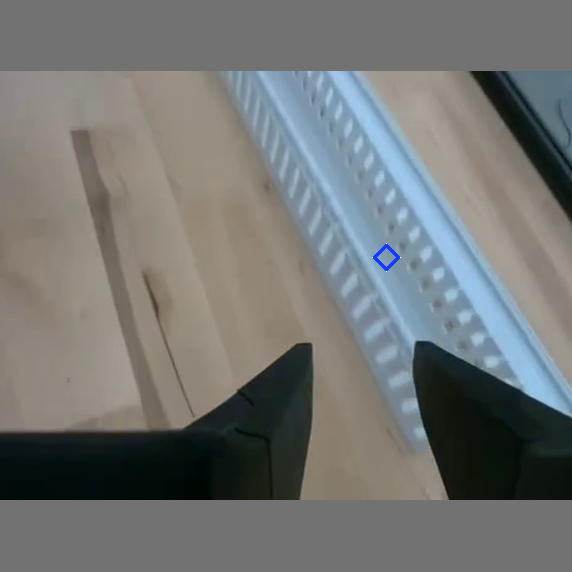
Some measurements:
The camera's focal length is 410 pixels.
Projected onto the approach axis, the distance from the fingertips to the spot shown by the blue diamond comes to 15.8 cm.
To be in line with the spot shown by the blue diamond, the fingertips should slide 2.9 cm to the right.
